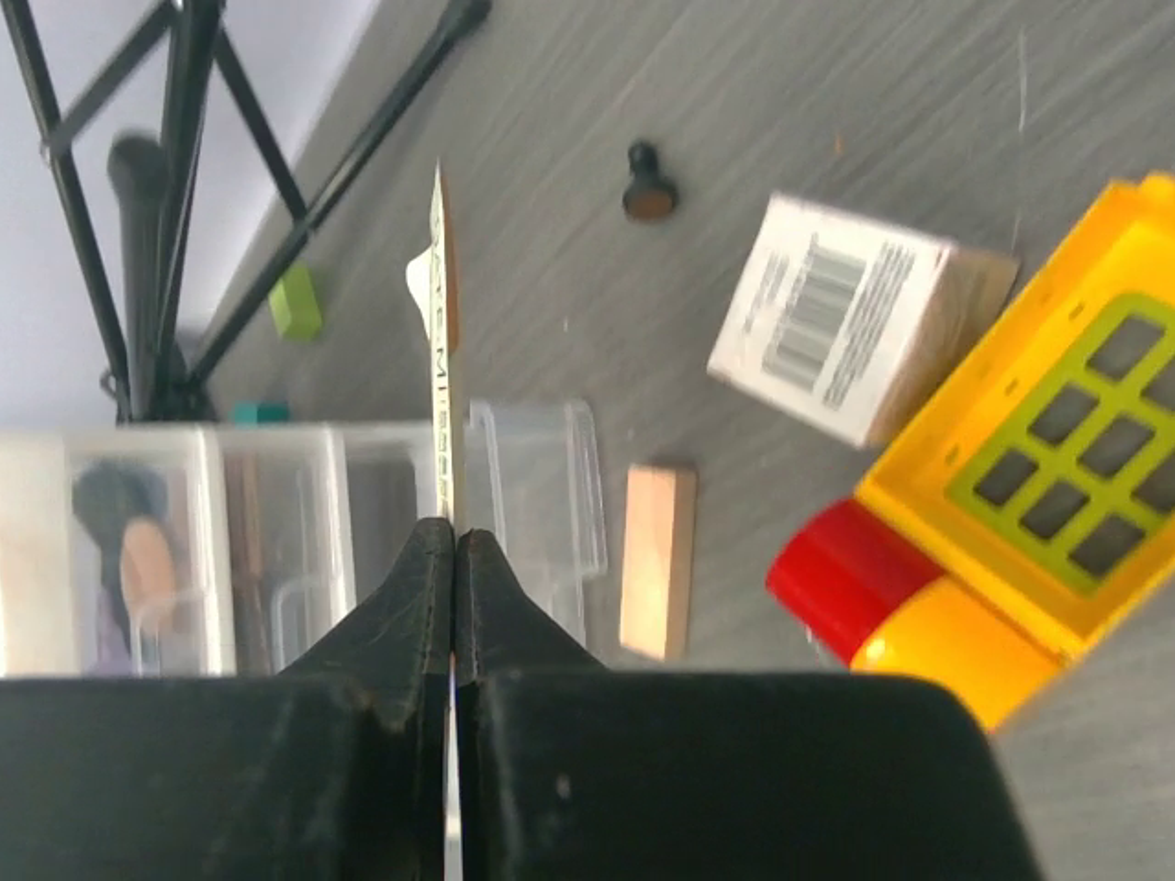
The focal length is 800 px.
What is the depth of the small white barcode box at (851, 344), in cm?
21.2
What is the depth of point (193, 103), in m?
0.348
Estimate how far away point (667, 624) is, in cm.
31.3
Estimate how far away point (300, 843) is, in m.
0.030
